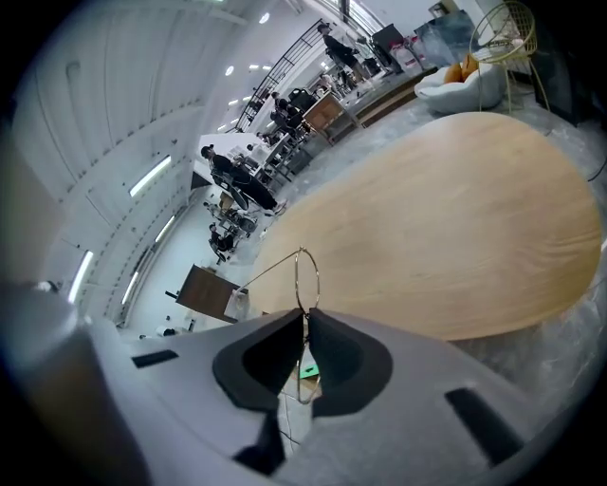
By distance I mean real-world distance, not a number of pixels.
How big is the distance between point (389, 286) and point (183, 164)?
5.303 m

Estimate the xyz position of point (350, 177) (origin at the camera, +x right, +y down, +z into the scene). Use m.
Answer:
(0.153, -0.208, 0.449)

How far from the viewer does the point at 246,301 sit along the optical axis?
1.633 metres

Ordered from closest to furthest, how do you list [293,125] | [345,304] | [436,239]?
[436,239]
[345,304]
[293,125]

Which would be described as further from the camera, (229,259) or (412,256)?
(229,259)

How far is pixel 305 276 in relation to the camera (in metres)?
0.354

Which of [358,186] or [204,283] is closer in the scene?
[358,186]

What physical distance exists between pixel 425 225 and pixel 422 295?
11.4cm

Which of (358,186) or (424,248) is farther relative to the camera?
(358,186)

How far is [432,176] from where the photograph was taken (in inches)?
8.44

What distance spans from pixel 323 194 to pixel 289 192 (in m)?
2.379

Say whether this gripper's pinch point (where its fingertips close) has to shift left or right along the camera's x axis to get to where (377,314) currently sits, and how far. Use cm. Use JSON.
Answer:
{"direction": "right", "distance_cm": 11.5}

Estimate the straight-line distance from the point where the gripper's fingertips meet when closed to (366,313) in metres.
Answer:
0.154

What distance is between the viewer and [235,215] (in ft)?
11.275

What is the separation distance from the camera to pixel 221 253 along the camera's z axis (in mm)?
4161

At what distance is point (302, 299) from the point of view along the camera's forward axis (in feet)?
1.047

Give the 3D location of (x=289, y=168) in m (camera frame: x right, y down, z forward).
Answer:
(-0.374, -1.683, 3.219)

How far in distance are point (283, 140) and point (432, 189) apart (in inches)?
117.94

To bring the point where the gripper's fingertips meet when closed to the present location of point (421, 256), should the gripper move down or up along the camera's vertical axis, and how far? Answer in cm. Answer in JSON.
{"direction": "up", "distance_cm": 2.5}

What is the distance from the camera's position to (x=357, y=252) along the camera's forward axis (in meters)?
0.277

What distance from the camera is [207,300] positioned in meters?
1.361

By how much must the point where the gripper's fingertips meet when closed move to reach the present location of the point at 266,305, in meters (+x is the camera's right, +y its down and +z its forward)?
(-0.113, 0.156, 0.308)

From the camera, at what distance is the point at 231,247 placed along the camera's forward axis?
413.9cm

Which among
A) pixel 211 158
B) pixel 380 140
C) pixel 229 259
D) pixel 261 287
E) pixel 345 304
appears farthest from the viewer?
pixel 229 259

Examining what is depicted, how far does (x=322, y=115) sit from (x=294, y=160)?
4.111 feet

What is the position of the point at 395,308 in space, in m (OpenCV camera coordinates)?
(0.128, 0.101, 0.172)

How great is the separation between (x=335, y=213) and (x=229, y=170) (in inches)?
86.97
